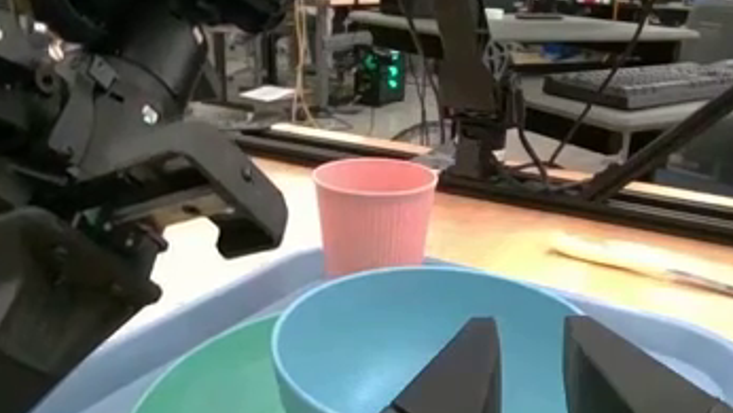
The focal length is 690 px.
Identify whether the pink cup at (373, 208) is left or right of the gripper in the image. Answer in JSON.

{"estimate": "left"}

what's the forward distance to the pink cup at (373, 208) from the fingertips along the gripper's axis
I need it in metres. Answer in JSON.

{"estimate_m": 0.306}

